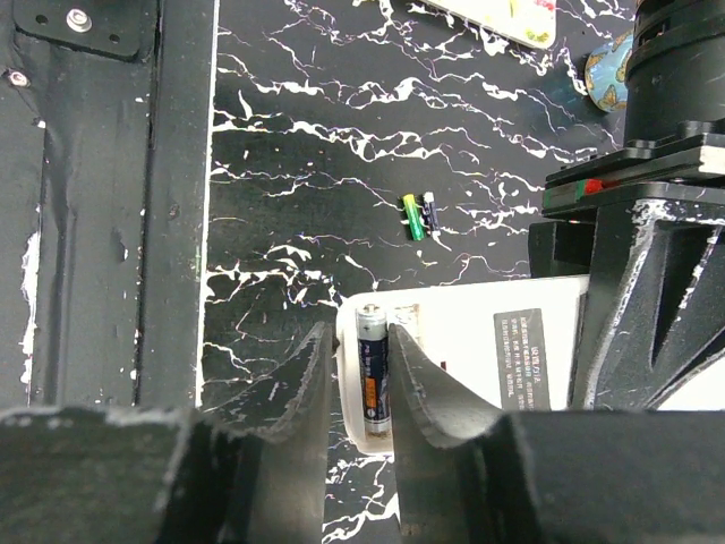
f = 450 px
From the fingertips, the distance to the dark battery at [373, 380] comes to 1.6 centimeters.
